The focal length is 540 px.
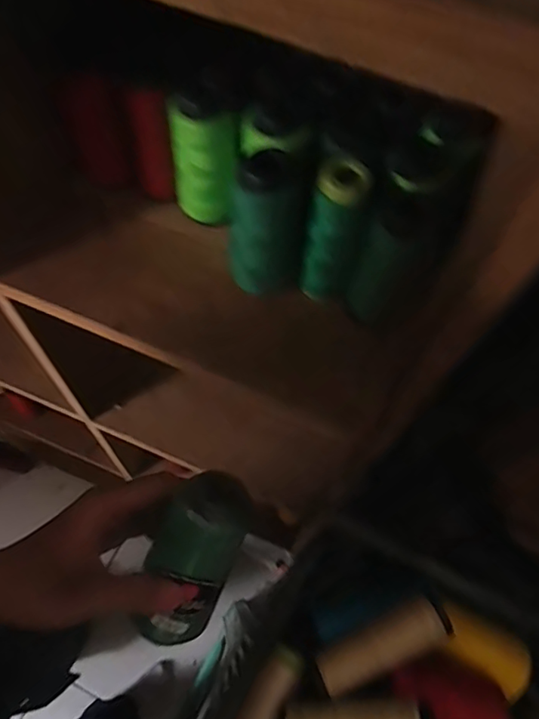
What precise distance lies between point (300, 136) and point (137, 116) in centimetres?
12.8

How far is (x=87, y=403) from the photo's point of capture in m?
0.859

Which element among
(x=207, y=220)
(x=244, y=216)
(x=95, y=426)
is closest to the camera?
(x=244, y=216)

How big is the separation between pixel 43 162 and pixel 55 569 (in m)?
0.492

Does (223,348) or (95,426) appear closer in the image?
(223,348)

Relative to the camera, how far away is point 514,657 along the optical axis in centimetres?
47.5

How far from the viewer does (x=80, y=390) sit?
0.852m

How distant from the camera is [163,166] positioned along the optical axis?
0.435m

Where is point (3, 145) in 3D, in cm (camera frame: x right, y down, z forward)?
(-29.1, -23.4, 58.7)

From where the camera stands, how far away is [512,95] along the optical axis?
0.148 metres

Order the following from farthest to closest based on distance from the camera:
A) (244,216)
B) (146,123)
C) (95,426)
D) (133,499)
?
(95,426), (146,123), (244,216), (133,499)

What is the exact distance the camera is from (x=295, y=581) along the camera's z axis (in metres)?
0.504

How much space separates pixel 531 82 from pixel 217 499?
24.0 cm

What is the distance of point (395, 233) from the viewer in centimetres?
34.8

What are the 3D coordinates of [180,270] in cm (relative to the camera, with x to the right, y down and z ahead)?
(-7.4, -7.4, 44.7)

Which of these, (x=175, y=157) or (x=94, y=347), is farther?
(x=94, y=347)

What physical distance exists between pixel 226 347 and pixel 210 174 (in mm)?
148

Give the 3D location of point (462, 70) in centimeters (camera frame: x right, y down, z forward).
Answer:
(5.3, -8.0, 14.9)

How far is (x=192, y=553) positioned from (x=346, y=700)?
20.8 cm

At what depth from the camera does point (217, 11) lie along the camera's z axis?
0.528 feet

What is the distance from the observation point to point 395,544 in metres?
0.503

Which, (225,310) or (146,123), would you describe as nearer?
(146,123)

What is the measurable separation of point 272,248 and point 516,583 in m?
0.496
